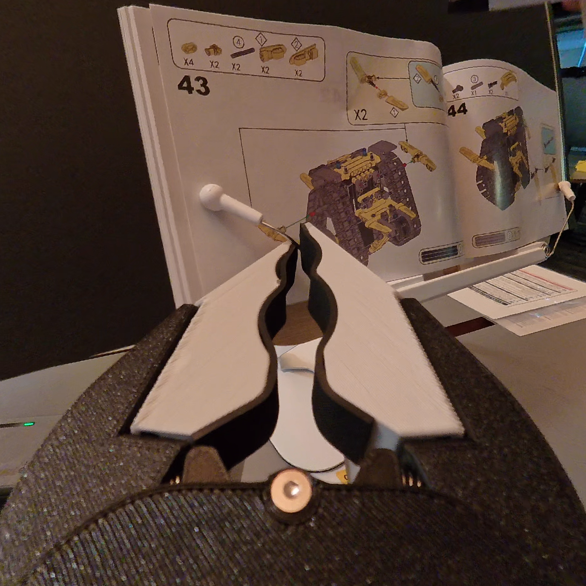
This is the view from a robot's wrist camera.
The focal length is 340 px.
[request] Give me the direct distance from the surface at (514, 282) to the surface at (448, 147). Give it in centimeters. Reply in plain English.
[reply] Around 45.7 cm.
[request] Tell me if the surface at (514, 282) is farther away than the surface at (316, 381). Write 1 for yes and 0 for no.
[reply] 1
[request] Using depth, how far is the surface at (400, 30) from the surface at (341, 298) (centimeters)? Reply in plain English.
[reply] I'd say 18.6 cm.
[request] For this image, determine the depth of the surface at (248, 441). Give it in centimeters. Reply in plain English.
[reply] Roughly 7.4 cm.
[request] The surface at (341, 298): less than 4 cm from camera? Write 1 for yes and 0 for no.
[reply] 0
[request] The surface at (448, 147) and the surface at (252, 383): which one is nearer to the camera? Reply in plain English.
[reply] That would be the surface at (252, 383).
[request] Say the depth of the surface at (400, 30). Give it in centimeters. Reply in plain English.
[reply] Maybe 19.0 cm.
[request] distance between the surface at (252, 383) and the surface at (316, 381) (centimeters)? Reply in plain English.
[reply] I get 1.4 cm.
